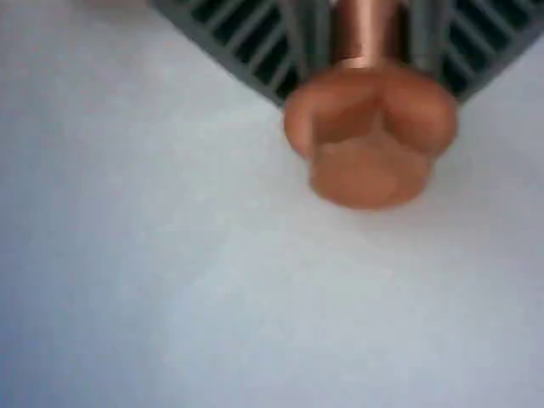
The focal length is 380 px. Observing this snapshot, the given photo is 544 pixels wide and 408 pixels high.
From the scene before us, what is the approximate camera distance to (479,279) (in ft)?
0.439

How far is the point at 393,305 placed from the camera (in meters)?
0.139

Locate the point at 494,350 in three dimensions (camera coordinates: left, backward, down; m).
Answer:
(-0.086, -0.149, 0.057)

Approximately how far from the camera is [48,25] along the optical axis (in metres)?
0.100

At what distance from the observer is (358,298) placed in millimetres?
138

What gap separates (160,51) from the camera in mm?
103

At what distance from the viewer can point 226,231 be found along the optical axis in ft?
0.419

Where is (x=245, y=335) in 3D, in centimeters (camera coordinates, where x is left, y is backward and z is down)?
(1.0, -14.6, 5.1)

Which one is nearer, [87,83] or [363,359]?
[87,83]

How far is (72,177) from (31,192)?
0.051ft

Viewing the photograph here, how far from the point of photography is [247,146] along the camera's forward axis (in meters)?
0.115

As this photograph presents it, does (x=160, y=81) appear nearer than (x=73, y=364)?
Yes

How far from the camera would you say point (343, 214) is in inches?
4.89

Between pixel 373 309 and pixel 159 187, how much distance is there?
87mm

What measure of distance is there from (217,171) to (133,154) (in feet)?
0.084

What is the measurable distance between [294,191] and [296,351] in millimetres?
68

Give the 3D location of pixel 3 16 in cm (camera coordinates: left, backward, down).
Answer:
(7.0, -9.9, -4.9)

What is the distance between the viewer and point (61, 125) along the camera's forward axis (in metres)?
0.112

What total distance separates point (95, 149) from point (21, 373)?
108 millimetres

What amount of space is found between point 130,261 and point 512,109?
12.8 centimetres

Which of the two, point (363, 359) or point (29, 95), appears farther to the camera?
point (363, 359)
